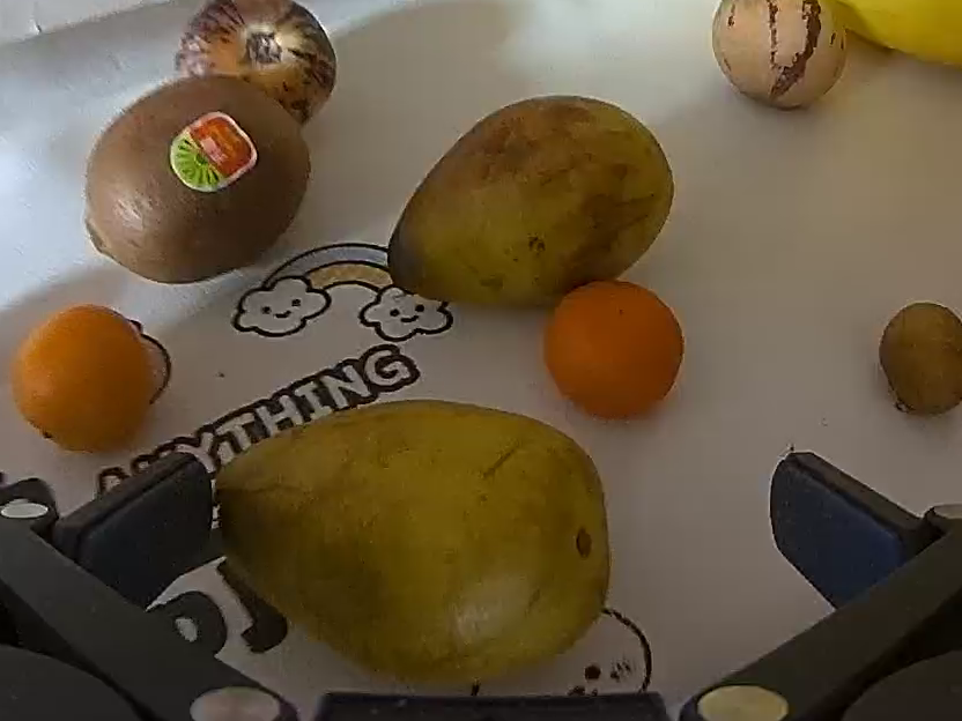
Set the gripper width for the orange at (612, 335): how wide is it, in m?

0.033 metres

